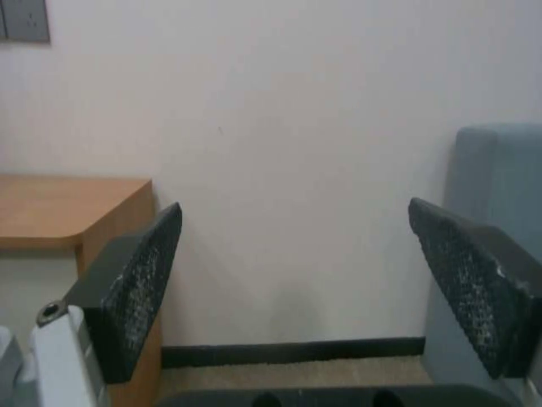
The camera depth at the black baseboard at (294, 351) is 0.88 m.
The estimated depth of pixel (292, 308) from the camera is 0.85 m.
Between pixel (72, 247) and pixel (119, 44), the one lying at greater depth is pixel (119, 44).
